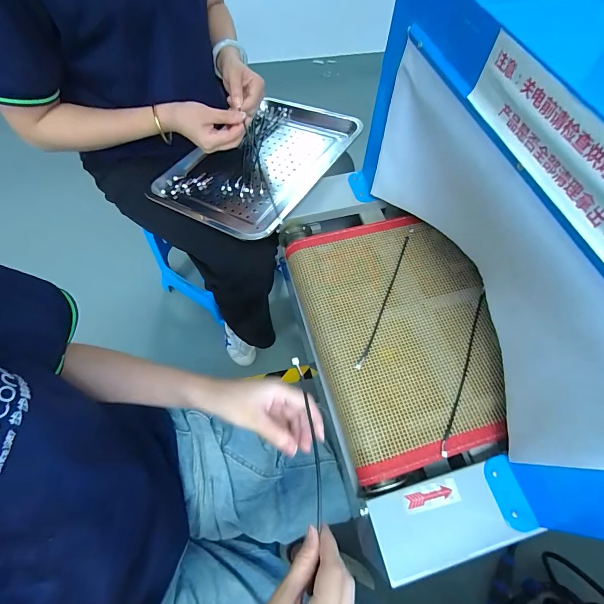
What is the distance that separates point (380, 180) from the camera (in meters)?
0.578

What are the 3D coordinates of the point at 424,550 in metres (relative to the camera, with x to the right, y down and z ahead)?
(0.140, 0.282, 0.386)

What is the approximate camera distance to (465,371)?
498 mm

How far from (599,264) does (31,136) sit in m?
0.799

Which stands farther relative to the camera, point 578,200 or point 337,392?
point 337,392

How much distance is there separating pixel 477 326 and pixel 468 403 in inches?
4.96

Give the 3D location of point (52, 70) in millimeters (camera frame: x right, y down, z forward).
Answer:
(-385, -359, 520)

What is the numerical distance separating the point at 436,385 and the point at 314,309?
0.704ft

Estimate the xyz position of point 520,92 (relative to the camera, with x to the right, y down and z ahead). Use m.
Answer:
(0.186, -0.179, 0.281)

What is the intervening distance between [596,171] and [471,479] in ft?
1.186

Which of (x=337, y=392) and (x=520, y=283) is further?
(x=337, y=392)

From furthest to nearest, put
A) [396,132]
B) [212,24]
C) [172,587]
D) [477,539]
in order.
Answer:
1. [212,24]
2. [396,132]
3. [172,587]
4. [477,539]

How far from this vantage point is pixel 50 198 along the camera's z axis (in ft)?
6.869

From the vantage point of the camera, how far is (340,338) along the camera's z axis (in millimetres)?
521

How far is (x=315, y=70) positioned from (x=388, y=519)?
2076 mm

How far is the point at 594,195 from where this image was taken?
244mm

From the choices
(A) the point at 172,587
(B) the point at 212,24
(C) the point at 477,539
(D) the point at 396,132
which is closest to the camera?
(C) the point at 477,539

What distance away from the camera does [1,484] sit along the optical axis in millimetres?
230

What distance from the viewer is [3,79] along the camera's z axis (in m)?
0.503

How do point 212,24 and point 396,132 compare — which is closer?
point 396,132

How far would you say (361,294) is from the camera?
1.814 ft

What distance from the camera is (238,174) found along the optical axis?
2.196 feet

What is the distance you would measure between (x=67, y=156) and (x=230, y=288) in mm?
1883
